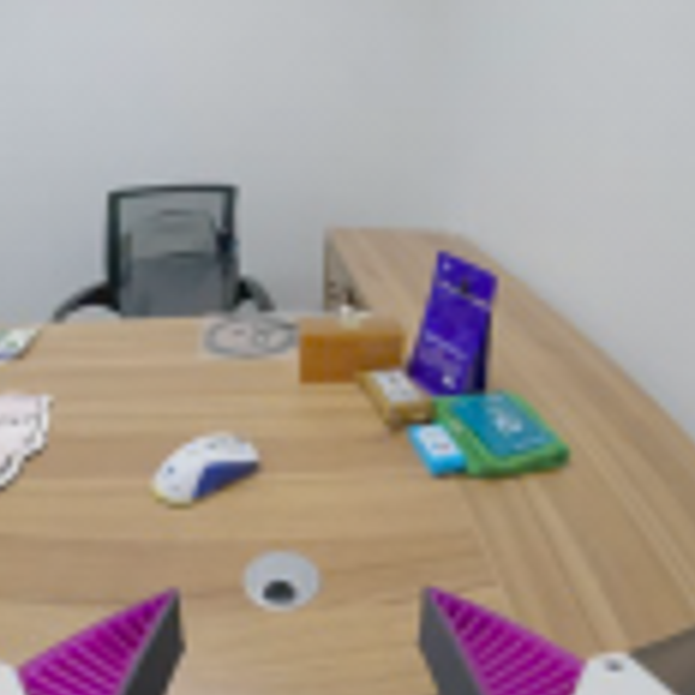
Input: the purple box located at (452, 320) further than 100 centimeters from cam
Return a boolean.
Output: False
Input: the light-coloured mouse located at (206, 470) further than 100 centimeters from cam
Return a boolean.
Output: False
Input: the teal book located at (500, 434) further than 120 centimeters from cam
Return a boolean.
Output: False
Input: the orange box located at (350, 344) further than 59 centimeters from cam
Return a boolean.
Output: True
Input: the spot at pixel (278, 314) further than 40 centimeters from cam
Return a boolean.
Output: True
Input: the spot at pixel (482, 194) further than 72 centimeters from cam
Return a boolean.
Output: True
